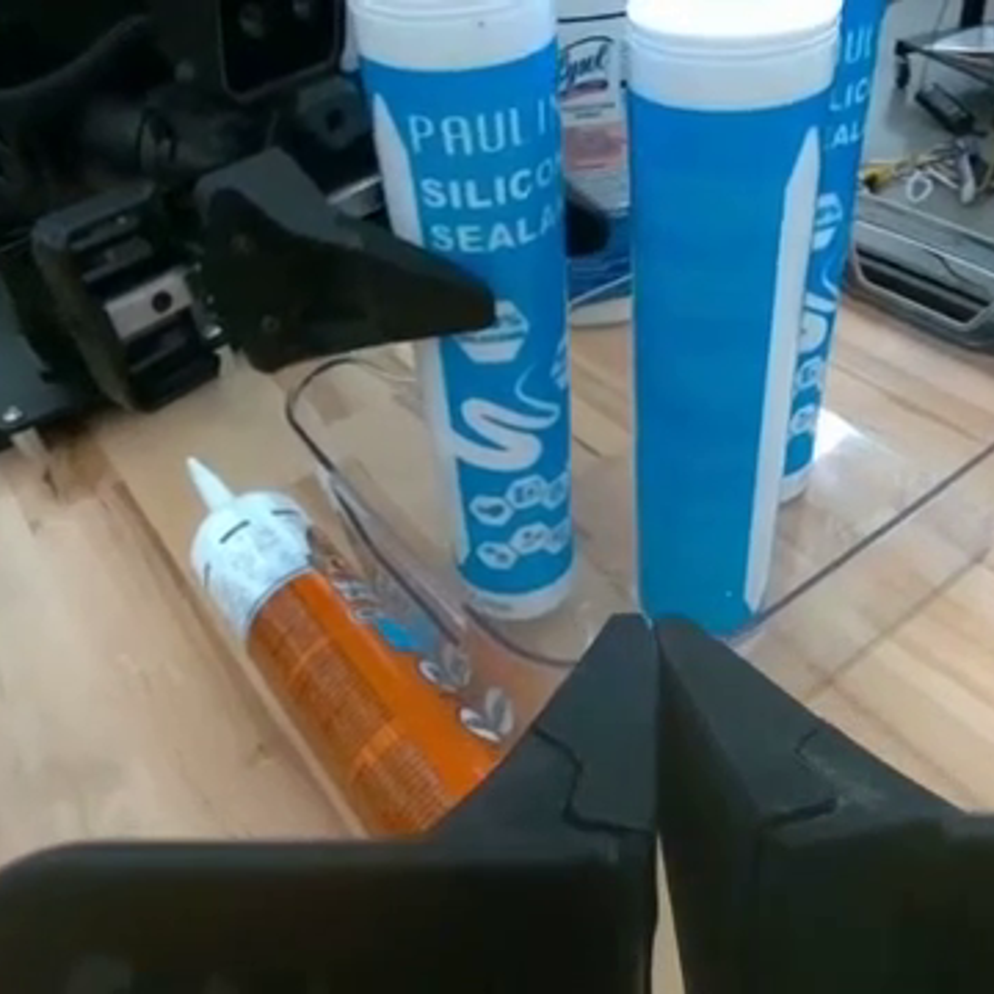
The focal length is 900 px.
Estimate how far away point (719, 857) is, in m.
0.074
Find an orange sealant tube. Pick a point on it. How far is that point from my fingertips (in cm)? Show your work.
Where the fingertips would meet: pixel (651, 654), depth ~ 10.9 cm
Orange sealant tube: pixel (410, 760), depth ~ 26.1 cm
Ahead = object depth - fingertip depth = 26.1 - 10.9 = 15.2 cm
Right of the fingertips ~ -5.5 cm
Down from the fingertips ~ 5.7 cm
Total distance = sqrt(ahead**2 + right**2 + down**2) = sqrt(15.2**2 + (-5.5)**2 + 5.7**2) = 17.1 cm
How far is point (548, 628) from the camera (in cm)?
34.2
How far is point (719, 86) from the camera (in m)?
0.190
